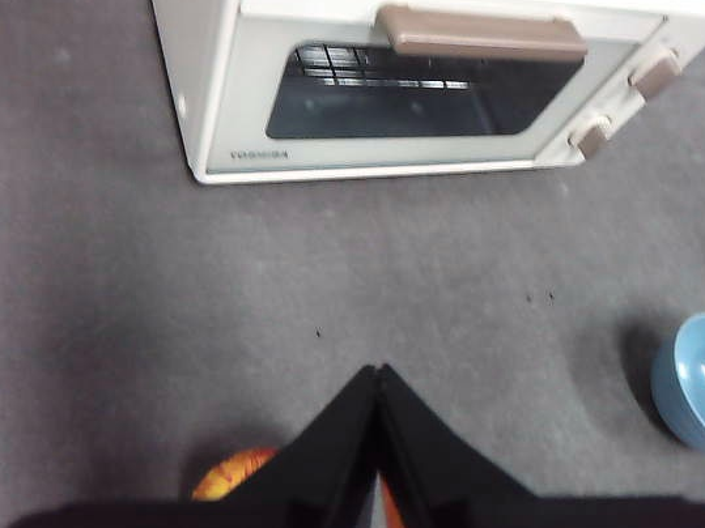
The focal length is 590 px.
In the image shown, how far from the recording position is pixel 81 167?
43.0cm

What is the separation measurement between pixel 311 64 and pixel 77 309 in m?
0.211

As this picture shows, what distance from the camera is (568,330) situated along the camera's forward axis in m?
0.499

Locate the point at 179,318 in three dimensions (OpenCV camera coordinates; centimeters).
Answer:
(-11.4, 3.6, 40.0)

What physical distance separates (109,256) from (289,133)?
0.479 ft

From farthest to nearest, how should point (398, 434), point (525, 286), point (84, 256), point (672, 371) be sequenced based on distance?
point (525, 286) → point (672, 371) → point (84, 256) → point (398, 434)

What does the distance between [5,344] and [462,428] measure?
299 millimetres

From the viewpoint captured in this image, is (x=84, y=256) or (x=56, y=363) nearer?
(x=56, y=363)

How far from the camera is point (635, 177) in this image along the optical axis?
0.626 metres

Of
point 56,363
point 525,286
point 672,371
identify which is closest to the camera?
point 56,363

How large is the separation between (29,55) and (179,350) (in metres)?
0.262

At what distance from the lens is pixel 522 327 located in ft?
1.591

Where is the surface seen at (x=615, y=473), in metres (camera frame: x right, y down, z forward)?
(0.200, 0.160, 0.447)

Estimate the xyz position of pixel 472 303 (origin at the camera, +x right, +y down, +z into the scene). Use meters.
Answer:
(0.098, 0.033, 0.480)

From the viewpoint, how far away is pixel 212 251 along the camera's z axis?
43.0cm

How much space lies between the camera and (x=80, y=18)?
49.3 centimetres

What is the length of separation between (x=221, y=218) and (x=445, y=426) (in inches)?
14.54

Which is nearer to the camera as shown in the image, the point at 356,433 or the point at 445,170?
the point at 356,433

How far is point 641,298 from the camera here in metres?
0.543

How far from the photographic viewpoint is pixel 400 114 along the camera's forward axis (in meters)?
0.423

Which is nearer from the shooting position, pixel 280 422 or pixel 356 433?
pixel 356 433

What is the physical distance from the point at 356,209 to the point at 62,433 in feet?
0.861

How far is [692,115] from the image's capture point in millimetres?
718
